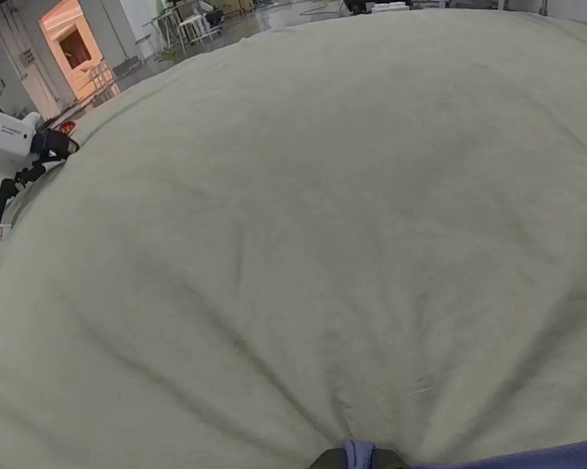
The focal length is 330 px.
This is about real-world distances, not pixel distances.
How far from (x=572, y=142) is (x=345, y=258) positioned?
18.9 centimetres

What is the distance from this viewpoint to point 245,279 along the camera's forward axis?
0.158m

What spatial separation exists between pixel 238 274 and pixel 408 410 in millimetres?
102

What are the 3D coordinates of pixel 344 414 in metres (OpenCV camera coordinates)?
(0.017, 0.064, 0.103)

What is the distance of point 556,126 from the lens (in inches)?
7.30

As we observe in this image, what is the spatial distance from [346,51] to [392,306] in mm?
384

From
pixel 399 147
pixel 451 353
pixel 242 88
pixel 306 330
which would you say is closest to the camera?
pixel 451 353

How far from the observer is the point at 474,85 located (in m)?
0.251

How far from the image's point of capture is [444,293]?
121 millimetres

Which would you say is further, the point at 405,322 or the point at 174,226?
the point at 174,226

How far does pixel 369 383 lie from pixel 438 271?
57mm

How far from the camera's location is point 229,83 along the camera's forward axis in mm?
415

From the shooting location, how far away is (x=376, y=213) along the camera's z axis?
0.161 meters

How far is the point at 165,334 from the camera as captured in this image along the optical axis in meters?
0.153

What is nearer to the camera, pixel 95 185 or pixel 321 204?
pixel 321 204

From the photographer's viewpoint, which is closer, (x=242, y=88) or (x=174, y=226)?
(x=174, y=226)

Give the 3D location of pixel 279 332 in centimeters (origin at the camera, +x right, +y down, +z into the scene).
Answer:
(-0.6, 3.9, 12.8)

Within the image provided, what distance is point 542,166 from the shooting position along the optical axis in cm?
15.8

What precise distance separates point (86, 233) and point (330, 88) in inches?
9.99

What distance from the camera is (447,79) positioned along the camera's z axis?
0.880 feet

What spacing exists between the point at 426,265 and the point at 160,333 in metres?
0.133

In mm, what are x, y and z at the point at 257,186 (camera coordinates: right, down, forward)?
(-23, -31, 209)

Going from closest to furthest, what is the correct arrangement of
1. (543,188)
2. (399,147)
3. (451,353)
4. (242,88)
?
(451,353) → (543,188) → (399,147) → (242,88)
